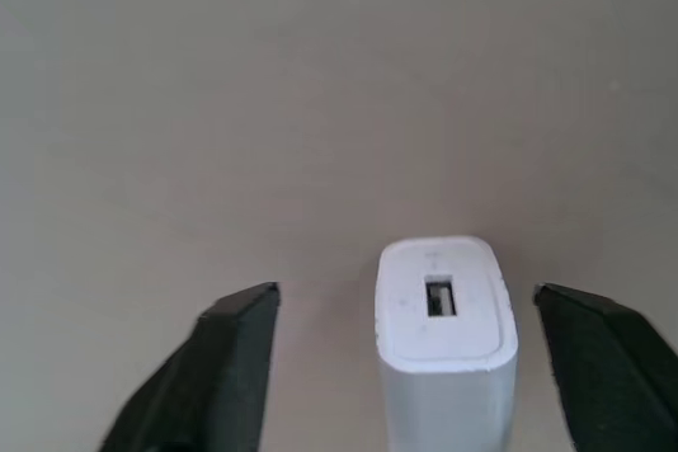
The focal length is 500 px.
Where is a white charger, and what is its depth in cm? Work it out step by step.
Location: (447, 362)
Edge pixels: (382, 384), (514, 384)
Span in the image = 514 − 382 = 132 px
Actual span ≈ 2.3 cm
Depth = focal length × actual span / span in the image = 500 × 2.3 / 132 = 8.7 cm
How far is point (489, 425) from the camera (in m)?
0.087
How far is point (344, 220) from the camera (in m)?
0.110
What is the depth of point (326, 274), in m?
0.117
